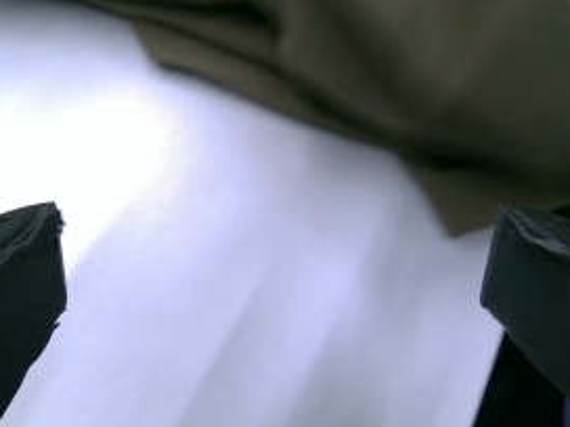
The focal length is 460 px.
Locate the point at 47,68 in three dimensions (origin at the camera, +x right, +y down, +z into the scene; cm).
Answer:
(-11.1, -6.8, 20.2)

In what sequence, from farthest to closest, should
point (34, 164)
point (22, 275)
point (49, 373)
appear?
point (34, 164) → point (49, 373) → point (22, 275)

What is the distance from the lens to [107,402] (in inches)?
5.33

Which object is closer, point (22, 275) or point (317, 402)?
point (22, 275)

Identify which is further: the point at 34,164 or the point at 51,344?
the point at 34,164

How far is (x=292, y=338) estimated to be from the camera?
0.489ft

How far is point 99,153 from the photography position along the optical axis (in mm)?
180

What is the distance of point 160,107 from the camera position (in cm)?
19.3

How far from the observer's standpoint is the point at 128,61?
8.12 inches

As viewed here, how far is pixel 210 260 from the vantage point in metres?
0.160

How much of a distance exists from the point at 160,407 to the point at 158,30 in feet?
0.551

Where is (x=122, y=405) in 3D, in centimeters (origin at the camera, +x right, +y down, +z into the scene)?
(-5.0, 5.9, 13.5)

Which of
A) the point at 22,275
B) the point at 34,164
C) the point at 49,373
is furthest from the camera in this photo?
the point at 34,164

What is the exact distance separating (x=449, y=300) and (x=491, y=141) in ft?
0.191

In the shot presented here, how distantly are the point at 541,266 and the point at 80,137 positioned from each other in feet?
0.558

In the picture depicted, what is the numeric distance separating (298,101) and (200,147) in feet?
0.154

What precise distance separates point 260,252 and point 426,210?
64 millimetres

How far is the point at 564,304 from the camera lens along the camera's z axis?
0.078 meters

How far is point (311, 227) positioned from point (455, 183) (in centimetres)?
5.9

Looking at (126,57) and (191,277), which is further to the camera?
(126,57)

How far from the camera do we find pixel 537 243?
0.083 meters

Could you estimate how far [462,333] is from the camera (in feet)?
0.503

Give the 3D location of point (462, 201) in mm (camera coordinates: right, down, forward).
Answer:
(65, -4, 177)
